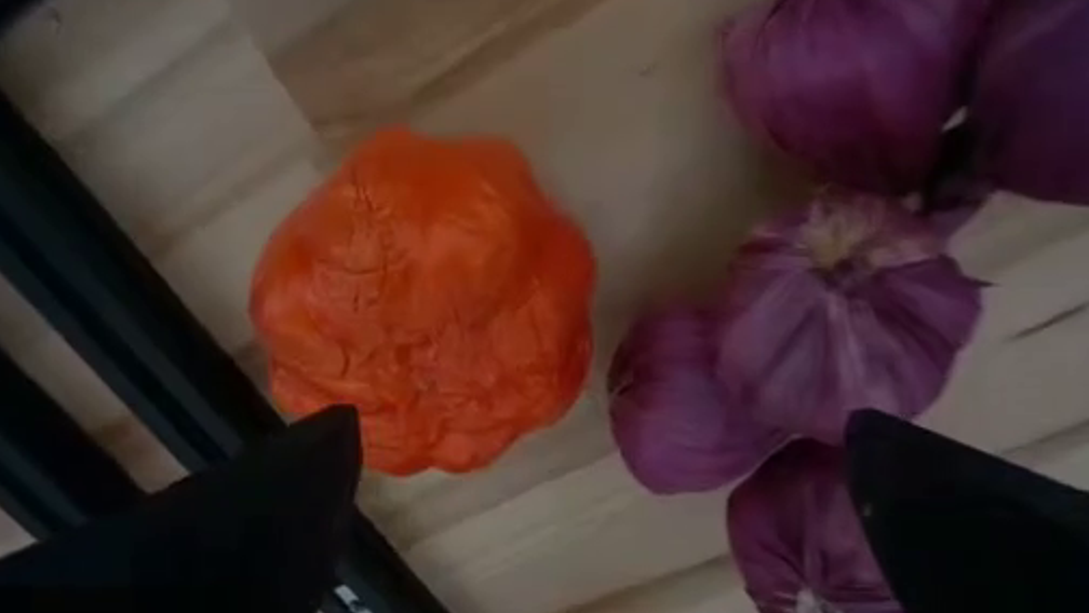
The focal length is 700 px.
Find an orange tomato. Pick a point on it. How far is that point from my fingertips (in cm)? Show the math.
Where the fingertips would meet: pixel (618, 446), depth ≈ 11.0 cm
Orange tomato: pixel (424, 296), depth ≈ 13.1 cm
Forward = object depth - fingertip depth = 13.1 - 11.0 = 2.1 cm
Right of the fingertips ≈ -3.4 cm
Down from the fingertips ≈ -2.4 cm
Total distance = √(forward² + right² + down²) = √(2.1² + (-3.4)² + (-2.4)²) = 4.7 cm
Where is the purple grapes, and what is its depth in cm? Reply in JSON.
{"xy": [874, 210], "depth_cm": 13.8}
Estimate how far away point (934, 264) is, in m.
0.137
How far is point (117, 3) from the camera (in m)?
0.161
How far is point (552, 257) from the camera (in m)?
0.140
